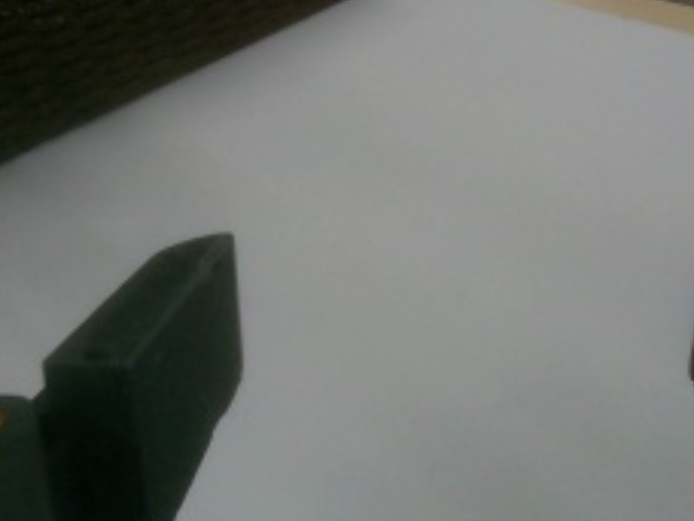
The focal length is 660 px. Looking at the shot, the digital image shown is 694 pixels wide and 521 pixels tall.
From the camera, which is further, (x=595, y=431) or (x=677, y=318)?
(x=677, y=318)

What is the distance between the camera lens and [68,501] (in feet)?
0.238

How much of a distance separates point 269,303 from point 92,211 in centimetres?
12.8

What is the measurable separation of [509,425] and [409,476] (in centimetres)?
4.1

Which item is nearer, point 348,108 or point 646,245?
point 646,245

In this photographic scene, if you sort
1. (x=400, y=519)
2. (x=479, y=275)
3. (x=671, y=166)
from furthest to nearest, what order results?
(x=671, y=166) > (x=479, y=275) > (x=400, y=519)

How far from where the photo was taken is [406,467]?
231 millimetres

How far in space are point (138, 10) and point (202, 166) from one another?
122 mm

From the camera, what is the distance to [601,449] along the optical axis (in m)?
0.226

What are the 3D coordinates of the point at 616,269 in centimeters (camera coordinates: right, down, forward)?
(12.0, 0.4, 28.6)

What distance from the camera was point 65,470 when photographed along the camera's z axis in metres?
0.072

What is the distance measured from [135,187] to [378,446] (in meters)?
0.214

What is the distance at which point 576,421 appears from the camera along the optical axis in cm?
23.5

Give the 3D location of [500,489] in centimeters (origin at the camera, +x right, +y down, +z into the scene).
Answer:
(5.2, 7.6, 22.1)

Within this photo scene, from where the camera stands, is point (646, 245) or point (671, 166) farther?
point (671, 166)

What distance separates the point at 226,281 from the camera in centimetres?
9.4

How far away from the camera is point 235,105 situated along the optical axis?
432 millimetres

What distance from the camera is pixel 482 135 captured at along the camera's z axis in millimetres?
373

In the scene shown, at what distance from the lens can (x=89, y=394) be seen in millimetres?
69

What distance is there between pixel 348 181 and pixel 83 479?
0.293 m

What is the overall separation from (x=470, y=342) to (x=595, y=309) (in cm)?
5.6

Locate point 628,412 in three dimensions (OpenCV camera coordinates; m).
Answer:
(0.103, 0.055, 0.235)

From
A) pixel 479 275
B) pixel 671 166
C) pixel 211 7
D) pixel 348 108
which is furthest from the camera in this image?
pixel 211 7
